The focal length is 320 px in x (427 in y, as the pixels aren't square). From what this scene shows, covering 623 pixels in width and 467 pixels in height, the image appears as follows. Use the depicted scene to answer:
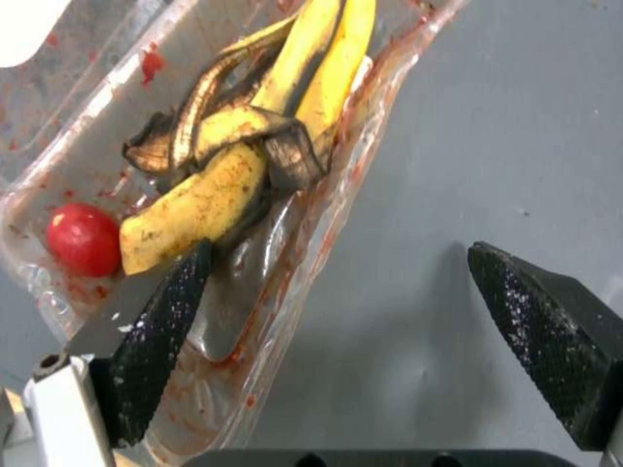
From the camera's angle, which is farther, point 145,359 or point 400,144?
point 400,144

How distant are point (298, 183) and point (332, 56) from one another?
0.044 metres

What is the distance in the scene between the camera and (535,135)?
0.145 meters

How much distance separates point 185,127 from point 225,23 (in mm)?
43

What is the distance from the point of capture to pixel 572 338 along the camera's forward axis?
0.244 feet

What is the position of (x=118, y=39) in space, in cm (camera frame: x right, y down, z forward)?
(-8.3, -6.4, 13.6)

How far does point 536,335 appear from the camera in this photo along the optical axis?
0.285 feet

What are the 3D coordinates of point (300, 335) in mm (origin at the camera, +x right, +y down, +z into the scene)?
(-4, 29, 125)

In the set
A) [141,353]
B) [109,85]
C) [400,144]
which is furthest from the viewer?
[400,144]

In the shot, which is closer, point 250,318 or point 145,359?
point 145,359

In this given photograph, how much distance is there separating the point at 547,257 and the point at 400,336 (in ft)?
0.224

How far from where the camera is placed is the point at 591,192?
0.137m

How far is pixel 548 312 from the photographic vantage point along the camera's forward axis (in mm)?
82

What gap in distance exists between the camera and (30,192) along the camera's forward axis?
10.9 cm

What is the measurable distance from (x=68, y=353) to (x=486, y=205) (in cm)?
15.0

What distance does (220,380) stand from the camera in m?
0.121

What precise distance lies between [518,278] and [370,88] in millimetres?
79

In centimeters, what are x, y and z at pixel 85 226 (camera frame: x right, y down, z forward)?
(-8.0, -0.3, 11.1)

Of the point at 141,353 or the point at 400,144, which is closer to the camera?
the point at 141,353

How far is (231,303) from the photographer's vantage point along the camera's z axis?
0.127m

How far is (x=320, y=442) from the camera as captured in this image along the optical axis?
11.5 cm

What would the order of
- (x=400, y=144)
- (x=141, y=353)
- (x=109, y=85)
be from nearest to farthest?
1. (x=141, y=353)
2. (x=109, y=85)
3. (x=400, y=144)

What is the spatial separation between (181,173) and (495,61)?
15.4 cm
